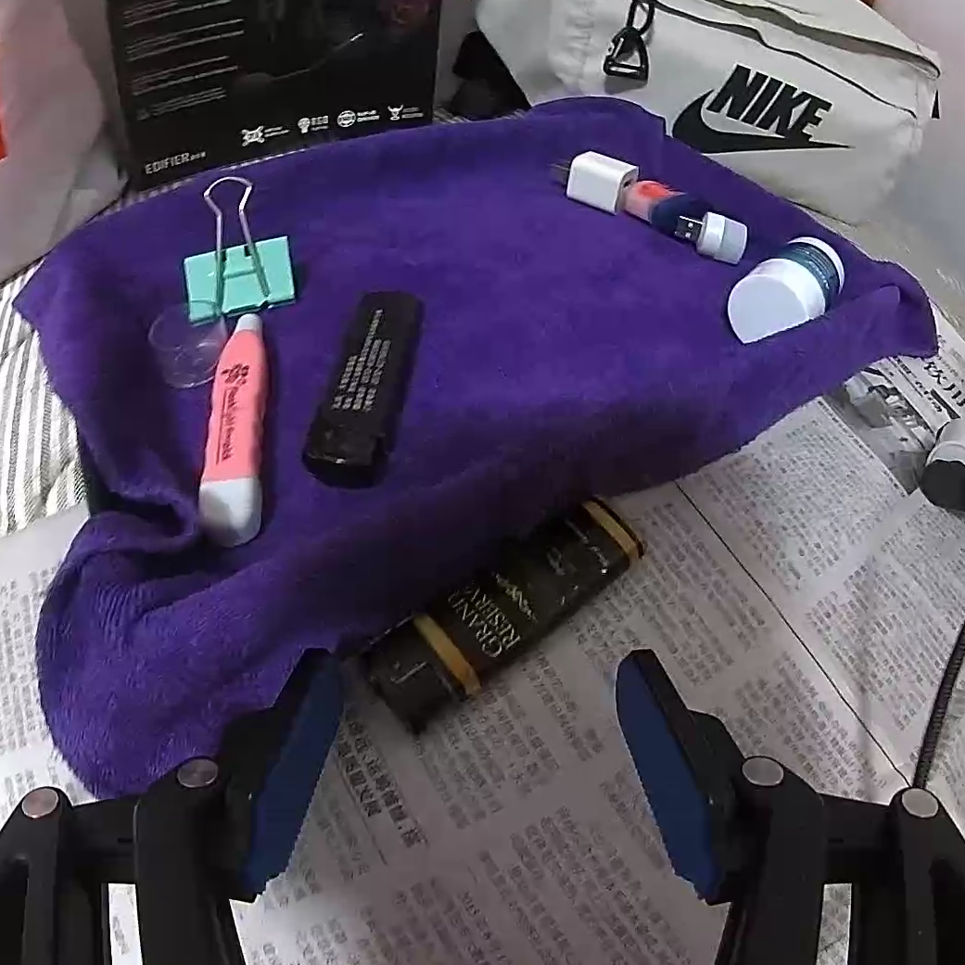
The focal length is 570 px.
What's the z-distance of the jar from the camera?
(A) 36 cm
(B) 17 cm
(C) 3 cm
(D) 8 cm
(B)
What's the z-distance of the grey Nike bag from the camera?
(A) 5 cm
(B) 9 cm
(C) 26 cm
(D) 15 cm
(C)
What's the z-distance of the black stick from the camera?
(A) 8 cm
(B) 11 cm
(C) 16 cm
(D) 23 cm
(C)
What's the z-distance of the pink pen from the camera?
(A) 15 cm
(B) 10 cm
(A)
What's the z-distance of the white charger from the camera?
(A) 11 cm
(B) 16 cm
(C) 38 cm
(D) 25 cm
(D)
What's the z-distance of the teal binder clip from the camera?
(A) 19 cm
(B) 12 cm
(A)
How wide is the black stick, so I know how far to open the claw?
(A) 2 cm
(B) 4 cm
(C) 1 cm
(A)
